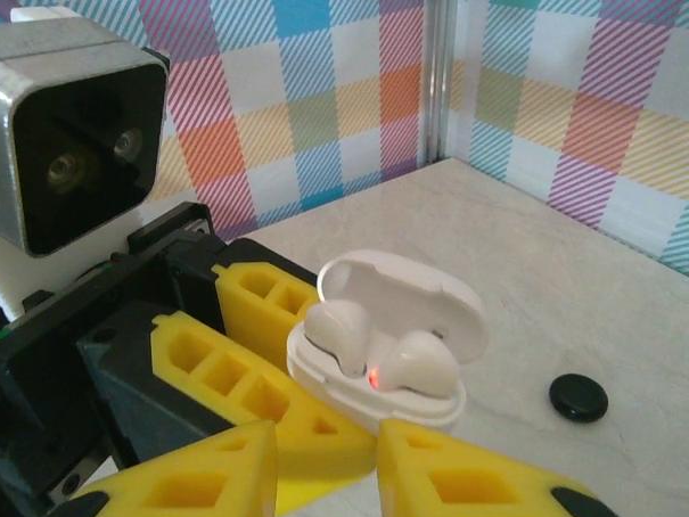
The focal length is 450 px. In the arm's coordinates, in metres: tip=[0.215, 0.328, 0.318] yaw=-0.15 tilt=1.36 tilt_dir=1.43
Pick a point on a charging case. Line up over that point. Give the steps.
Charging case: pixel (407, 296)
Where the gripper would land: (329, 465)
Offset right in the picture: about 0.021 m
Offset up in the picture: about 0.029 m
Picture right, in the arm's axes = (cos(yaw), sin(yaw)) = (cos(-0.15), sin(-0.15)) = (0.989, -0.149)
Picture up, in the arm's axes = (-sin(yaw), cos(yaw)) = (0.149, 0.989)
Move = offset right * picture right + offset up * picture up = 0.021 * (0.989, -0.149) + 0.029 * (0.149, 0.989) = (0.025, 0.026) m
Goal = tip + move = (0.215, 0.328) + (0.025, 0.026) = (0.240, 0.354) m
Distance to move = sqrt(0.025^2 + 0.026^2) = 0.036 m
Lined up before moving (within 0.02 m)? 0.036 >= 0.02, so no
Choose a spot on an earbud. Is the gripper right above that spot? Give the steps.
Earbud: pixel (336, 323)
Where the gripper would land: (329, 465)
Offset right in the picture: about 0.004 m
Offset up in the picture: about 0.023 m
Picture right, in the arm's axes = (cos(yaw), sin(yaw)) = (cos(-0.15), sin(-0.15)) = (0.989, -0.149)
Picture up, in the arm's axes = (-sin(yaw), cos(yaw)) = (0.149, 0.989)
Move = offset right * picture right + offset up * picture up = 0.004 * (0.989, -0.149) + 0.023 * (0.149, 0.989) = (0.007, 0.022) m
Goal = tip + move = (0.215, 0.328) + (0.007, 0.022) = (0.222, 0.350) m
Distance to move = sqrt(0.007^2 + 0.022^2) = 0.023 m
Lined up (within 0.02 m)? 0.023 >= 0.02, so no
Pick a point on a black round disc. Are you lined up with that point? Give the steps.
Black round disc: pixel (579, 397)
Where the gripper would land: (329, 465)
Offset right in the picture: about 0.217 m
Offset up in the picture: about 0.201 m
Picture right, in the arm's axes = (cos(yaw), sin(yaw)) = (cos(-0.15), sin(-0.15)) = (0.989, -0.149)
Picture up, in the arm's axes = (-sin(yaw), cos(yaw)) = (0.149, 0.989)
Move = offset right * picture right + offset up * picture up = 0.217 * (0.989, -0.149) + 0.201 * (0.149, 0.989) = (0.245, 0.166) m
Goal = tip + move = (0.215, 0.328) + (0.245, 0.166) = (0.460, 0.494) m
Distance to move = sqrt(0.245^2 + 0.166^2) = 0.296 m
Lined up (within 0.02 m)? 0.296 >= 0.02, so no
